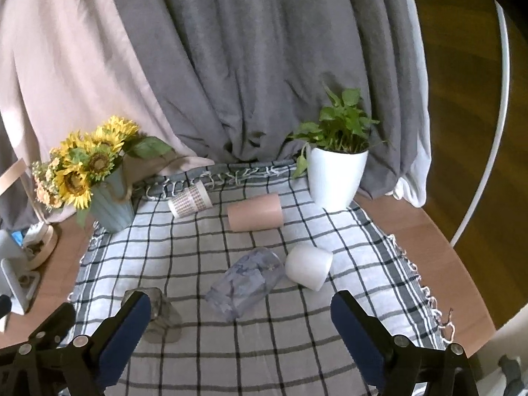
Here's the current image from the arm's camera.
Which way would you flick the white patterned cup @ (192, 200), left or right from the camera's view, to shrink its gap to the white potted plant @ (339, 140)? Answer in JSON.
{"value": "right"}

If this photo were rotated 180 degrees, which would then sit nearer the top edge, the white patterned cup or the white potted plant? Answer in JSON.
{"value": "the white patterned cup"}

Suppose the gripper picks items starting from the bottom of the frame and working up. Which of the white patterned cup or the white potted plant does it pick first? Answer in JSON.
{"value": "the white patterned cup"}

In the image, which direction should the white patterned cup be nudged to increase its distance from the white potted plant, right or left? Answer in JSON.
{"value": "left"}

